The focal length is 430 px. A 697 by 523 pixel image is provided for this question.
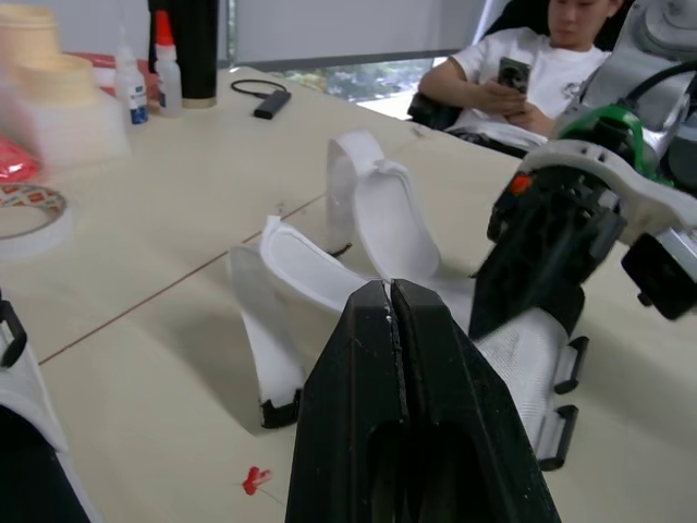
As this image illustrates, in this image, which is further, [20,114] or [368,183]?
[20,114]

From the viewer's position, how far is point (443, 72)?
1.16 metres

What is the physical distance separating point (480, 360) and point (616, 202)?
0.19m

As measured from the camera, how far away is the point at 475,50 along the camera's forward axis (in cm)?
114.9

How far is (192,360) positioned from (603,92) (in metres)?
0.30

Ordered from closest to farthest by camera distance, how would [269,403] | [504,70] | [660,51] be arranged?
1. [269,403]
2. [660,51]
3. [504,70]

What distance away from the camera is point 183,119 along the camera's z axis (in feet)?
1.82

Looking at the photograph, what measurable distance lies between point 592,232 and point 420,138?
0.48 meters

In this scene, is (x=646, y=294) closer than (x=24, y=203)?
Yes

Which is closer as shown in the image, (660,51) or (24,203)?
(660,51)

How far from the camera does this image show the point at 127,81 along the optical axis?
0.47m

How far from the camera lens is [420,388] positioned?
2.43 inches

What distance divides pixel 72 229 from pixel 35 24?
213 mm

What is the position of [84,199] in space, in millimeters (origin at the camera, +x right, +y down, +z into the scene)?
(-233, -55, 370)

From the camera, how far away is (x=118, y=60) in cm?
45.9

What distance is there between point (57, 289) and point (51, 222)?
0.222 feet

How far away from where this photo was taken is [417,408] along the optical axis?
0.06 meters

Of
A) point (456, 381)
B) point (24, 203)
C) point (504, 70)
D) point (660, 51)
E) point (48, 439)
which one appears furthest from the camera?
point (504, 70)

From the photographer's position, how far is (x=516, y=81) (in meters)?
1.05

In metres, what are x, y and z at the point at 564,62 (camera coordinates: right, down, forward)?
(0.533, -0.501, 1.059)

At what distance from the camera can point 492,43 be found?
113.1 centimetres

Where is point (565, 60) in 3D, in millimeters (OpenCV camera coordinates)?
(536, -507, 1058)

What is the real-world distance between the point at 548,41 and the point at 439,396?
1267mm
